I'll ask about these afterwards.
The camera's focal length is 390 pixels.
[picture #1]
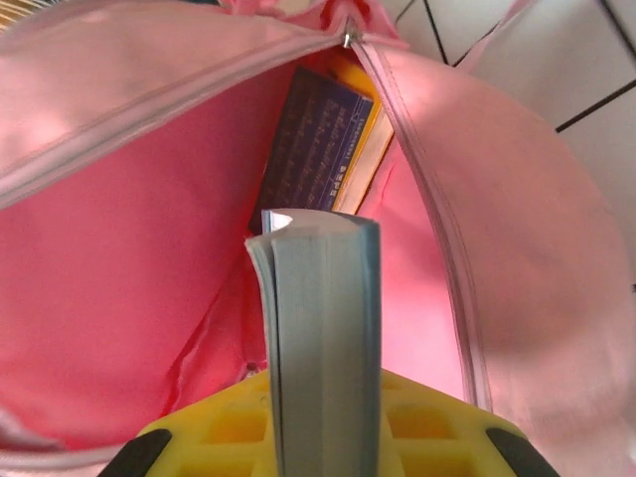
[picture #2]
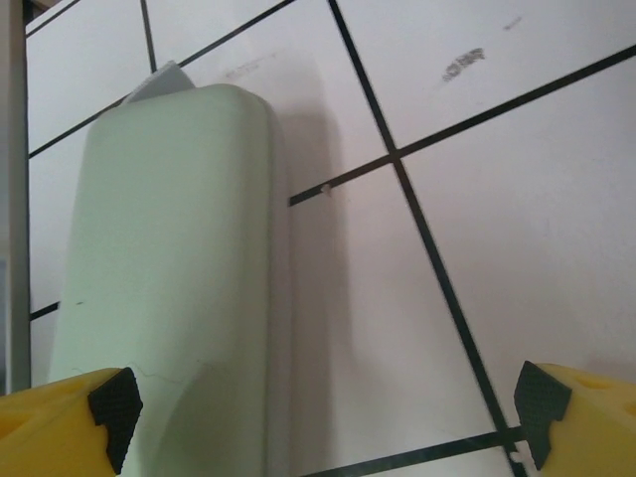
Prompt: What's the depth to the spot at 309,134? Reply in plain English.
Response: As far as I can tell, the spot at 309,134 is 0.165 m from the camera.

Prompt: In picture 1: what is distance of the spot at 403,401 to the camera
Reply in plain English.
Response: The spot at 403,401 appears at a camera distance of 0.070 m.

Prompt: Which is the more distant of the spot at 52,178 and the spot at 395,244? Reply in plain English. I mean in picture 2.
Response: Between the spot at 395,244 and the spot at 52,178, the one that lies farther from the camera is the spot at 52,178.

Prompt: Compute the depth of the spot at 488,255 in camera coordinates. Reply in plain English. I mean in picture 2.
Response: The distance between the lens and the spot at 488,255 is 0.128 m.

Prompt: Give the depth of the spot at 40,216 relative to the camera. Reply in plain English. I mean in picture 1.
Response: Seen from the camera, the spot at 40,216 lies at a depth of 0.208 m.

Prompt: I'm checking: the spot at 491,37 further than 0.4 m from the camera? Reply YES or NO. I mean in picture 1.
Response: NO

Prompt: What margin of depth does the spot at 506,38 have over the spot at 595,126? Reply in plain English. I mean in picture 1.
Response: The spot at 506,38 is more remote from the camera than the spot at 595,126 by 0.055 m.

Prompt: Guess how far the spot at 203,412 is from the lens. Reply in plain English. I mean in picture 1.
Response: The photo places the spot at 203,412 at a depth of 0.068 m.

